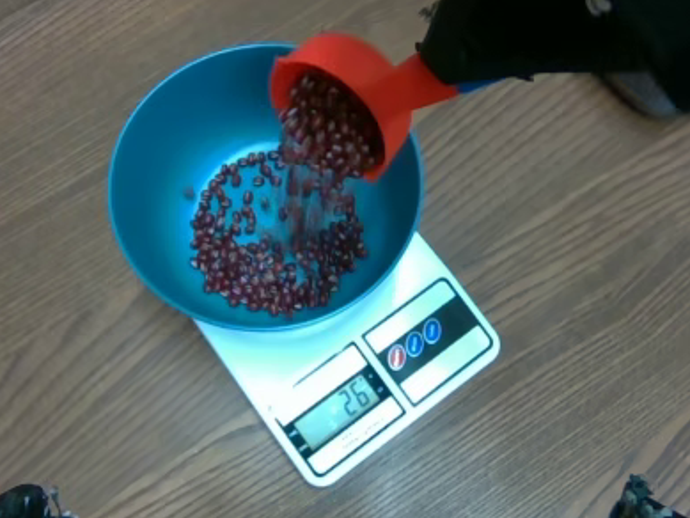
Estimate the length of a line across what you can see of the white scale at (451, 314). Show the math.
Real size ≈ 15.1 cm
Edge pixels: (257, 409), (451, 275)
Apparent size = √((451 − 257)² + (409 − 275)²) = 236 px
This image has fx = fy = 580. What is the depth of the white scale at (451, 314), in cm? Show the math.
Distance = focal length × real size / apparent size = 580 × 15.1 / 236 = 37.1 cm
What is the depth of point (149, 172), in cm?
33.3
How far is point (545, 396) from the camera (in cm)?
37.8
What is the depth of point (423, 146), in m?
0.425
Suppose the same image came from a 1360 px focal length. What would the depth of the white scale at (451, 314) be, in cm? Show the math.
Distance = focal length × real size / apparent size = 1360 × 15.1 / 236 = 87.0 cm
